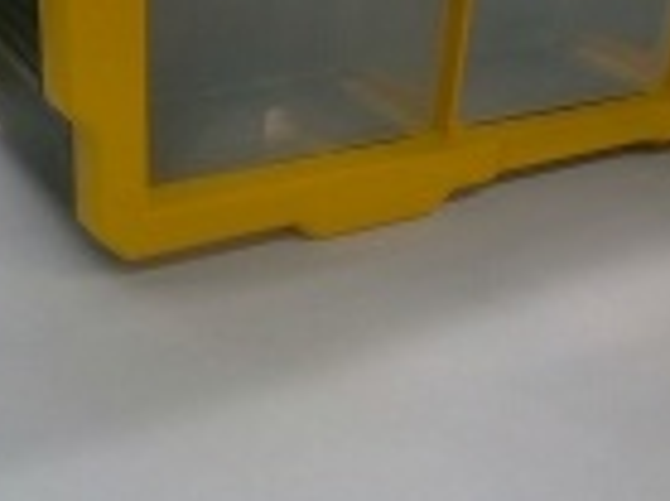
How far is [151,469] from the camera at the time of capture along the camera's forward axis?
0.248 meters

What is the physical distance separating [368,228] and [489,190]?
0.061m

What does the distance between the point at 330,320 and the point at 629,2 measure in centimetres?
18.8

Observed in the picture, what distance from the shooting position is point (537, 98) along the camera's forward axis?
1.328ft

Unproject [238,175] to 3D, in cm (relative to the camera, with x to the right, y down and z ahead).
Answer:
(-3.2, -2.4, 33.6)

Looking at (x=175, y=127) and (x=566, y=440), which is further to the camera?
(x=175, y=127)

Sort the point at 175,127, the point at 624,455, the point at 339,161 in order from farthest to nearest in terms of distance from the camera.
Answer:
the point at 339,161, the point at 175,127, the point at 624,455

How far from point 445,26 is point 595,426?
150 mm

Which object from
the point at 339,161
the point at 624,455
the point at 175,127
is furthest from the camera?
the point at 339,161

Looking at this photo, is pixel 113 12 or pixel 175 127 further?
pixel 175 127

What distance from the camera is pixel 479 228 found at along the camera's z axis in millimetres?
372

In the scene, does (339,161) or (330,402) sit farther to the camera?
(339,161)

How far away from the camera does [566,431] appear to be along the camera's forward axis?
276 mm

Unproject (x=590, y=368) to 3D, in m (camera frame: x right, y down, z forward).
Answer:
(0.072, 0.034, 0.302)

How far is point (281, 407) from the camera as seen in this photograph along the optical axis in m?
0.274

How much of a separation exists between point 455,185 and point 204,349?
12.8 centimetres

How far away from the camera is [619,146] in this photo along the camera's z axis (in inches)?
17.71

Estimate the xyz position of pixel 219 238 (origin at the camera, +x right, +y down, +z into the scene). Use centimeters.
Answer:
(-3.7, -0.4, 33.2)

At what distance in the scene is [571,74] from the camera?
410mm

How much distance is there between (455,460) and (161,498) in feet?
0.240

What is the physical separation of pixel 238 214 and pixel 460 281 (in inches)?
2.92

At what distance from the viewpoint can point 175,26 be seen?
0.305 meters

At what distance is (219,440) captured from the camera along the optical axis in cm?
26.0
